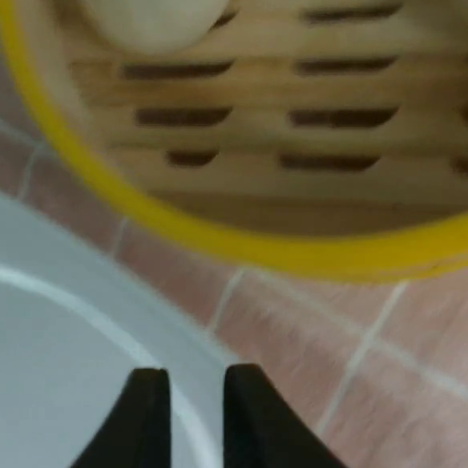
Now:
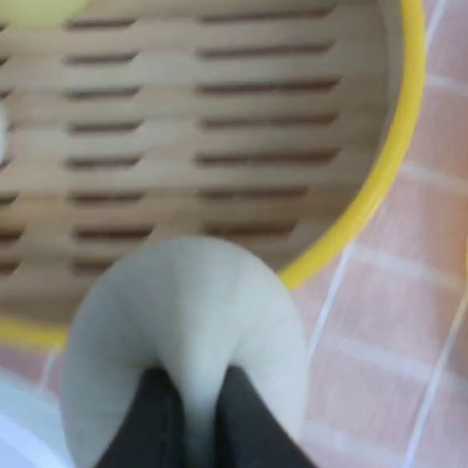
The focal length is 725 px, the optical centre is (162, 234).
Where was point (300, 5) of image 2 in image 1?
out of view
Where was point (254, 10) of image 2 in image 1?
out of view
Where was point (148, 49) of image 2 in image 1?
out of view
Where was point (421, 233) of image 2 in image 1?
out of view
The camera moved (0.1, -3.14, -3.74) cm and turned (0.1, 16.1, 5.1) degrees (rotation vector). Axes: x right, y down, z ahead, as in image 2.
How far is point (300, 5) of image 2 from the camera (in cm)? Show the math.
In image 1: out of view, so can't triangulate
Estimated depth ~ 25.8 cm
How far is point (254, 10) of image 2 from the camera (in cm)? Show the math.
In image 1: out of view, so can't triangulate
Estimated depth ~ 26.4 cm
